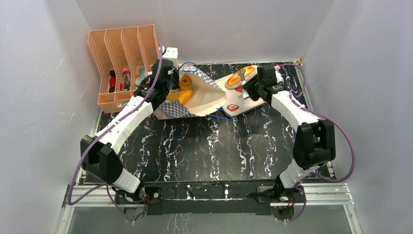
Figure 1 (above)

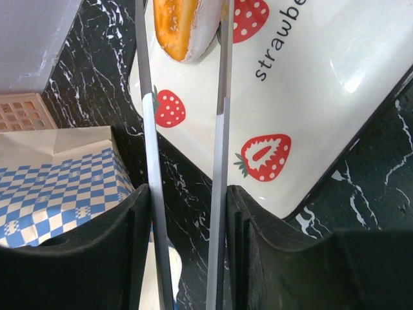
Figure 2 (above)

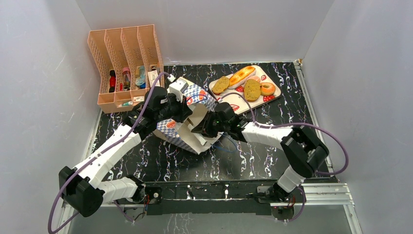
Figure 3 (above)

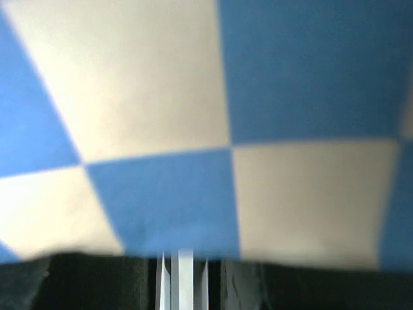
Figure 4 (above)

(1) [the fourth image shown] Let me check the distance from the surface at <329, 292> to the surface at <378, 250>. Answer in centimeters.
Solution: Looks like 0.8 cm.
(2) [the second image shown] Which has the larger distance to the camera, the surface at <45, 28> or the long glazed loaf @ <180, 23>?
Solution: The surface at <45, 28>, I'd say.
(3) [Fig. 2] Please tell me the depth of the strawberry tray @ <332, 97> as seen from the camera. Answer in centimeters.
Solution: 22.7 cm or so.
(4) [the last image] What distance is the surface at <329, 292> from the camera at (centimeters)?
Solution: 3.1 cm from the camera.
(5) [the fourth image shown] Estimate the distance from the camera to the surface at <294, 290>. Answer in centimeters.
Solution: 3.4 cm or so.
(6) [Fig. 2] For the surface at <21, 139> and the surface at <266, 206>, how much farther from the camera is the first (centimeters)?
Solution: Close to 7.6 cm.
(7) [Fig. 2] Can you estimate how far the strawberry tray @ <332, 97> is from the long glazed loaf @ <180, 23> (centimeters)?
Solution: Best guess: 14.8 cm.
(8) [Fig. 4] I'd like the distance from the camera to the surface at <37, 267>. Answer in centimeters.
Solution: Looks like 3.4 cm.
